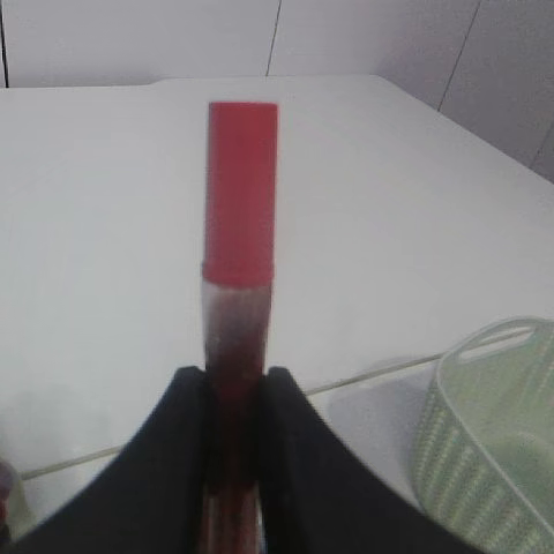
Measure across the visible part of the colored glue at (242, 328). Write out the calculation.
Physical size ≈ 1.1 cm
Edges: (204, 327), (266, 329)
Size in pixels = √((266 - 204)² + (329 - 327)²) = 62 px
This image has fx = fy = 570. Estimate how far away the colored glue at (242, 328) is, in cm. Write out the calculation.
Depth = focal length · physical size / size in pixels = 570 · 1.1 / 62 = 10.1 cm
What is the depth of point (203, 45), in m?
0.83
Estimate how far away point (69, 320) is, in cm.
42.9
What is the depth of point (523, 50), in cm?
107.5
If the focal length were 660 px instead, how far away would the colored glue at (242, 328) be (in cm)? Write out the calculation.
Depth = focal length · physical size / size in pixels = 660 · 1.1 / 62 = 11.7 cm
